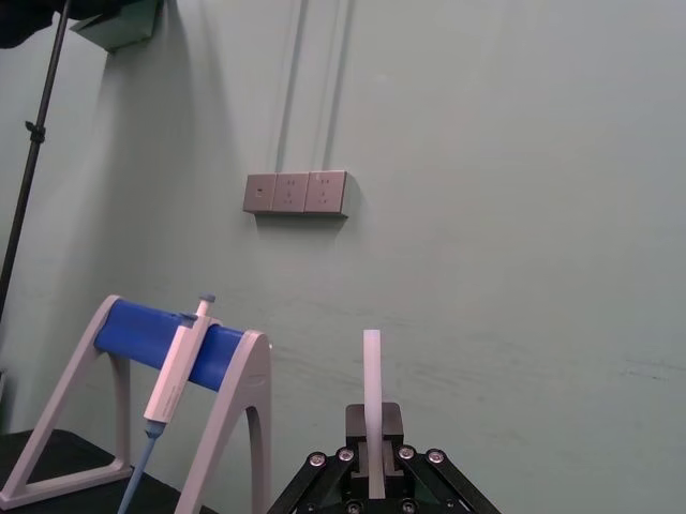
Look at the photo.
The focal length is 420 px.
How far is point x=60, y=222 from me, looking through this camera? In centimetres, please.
About 146.1 cm
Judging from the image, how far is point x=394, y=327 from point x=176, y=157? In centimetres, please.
About 80.4 cm
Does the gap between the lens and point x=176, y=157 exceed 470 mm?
Yes
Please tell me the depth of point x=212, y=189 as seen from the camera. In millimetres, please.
About 1081 mm
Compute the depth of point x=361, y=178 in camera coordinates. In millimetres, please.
About 861 mm
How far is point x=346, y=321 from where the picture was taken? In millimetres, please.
About 835 mm
